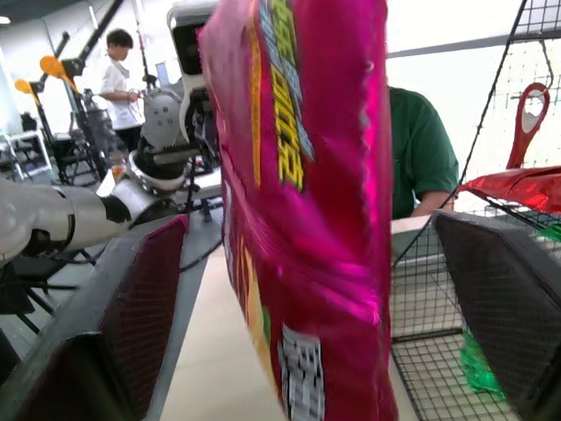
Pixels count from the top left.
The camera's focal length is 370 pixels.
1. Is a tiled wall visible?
Nope
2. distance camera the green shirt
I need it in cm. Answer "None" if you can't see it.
Approx. 96.0 centimetres
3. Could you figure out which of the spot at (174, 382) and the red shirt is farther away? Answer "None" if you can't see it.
None
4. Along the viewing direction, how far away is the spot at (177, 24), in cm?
Approx. 23.0 centimetres
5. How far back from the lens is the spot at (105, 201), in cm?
Approx. 39.3 centimetres
